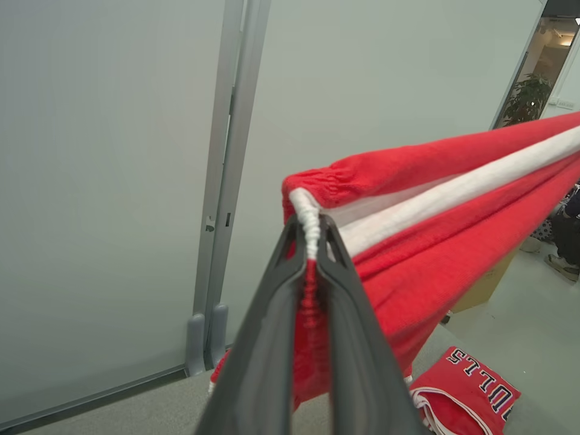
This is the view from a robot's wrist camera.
Camera-to-surface at (x=86, y=301) range in meters?
0.508 meters.
which of the surface at (x=11, y=363) and the surface at (x=185, y=344) does the camera see from farther away
The surface at (x=185, y=344).
Estimate the real-world distance between the surface at (x=508, y=304) and the surface at (x=29, y=235). (Unit: meters)
1.650 meters.
Need the closer of the surface at (x=508, y=304) and the surface at (x=29, y=235) to the camera.
The surface at (x=29, y=235).
